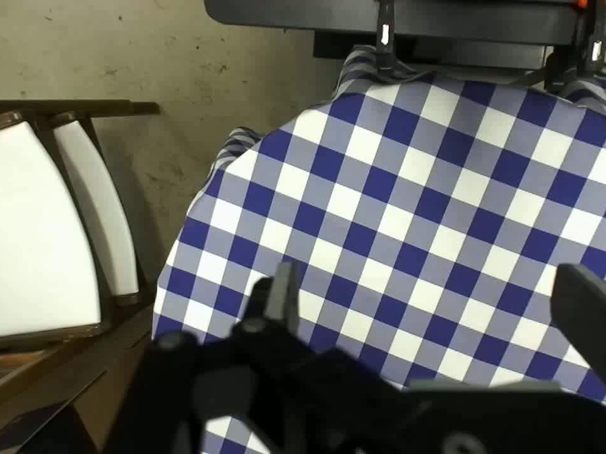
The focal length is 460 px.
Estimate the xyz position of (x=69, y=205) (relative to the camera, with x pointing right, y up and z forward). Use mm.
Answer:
(-496, 45, 1031)

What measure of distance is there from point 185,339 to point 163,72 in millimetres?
1658

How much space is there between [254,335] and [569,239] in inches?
25.29

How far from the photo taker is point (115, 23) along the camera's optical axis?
160.0cm

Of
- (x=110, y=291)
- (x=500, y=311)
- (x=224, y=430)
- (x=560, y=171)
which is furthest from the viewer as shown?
(x=110, y=291)

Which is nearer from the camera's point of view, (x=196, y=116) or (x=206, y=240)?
(x=206, y=240)

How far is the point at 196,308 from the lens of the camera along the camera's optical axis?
0.769 metres

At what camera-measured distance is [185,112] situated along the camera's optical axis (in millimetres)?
1628

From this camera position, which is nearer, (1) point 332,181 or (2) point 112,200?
(1) point 332,181

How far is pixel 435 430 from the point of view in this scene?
0.073 meters

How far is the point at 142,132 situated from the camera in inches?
65.89

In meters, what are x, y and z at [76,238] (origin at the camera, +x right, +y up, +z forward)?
(-0.490, -0.025, 1.044)

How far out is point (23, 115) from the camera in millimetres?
1015

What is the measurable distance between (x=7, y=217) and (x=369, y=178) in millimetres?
841

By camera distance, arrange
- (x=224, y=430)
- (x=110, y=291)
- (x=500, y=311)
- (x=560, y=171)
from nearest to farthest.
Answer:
1. (x=560, y=171)
2. (x=500, y=311)
3. (x=224, y=430)
4. (x=110, y=291)

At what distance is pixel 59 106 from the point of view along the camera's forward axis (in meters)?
1.134

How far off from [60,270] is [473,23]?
3.154 ft

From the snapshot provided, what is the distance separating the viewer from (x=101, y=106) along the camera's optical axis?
50.90 inches

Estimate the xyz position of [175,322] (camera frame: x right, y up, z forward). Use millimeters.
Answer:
(-209, -158, 782)

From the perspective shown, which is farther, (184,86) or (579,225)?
(184,86)

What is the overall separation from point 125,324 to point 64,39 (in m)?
1.034

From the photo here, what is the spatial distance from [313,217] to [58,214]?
64.4cm

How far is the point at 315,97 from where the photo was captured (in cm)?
153.4
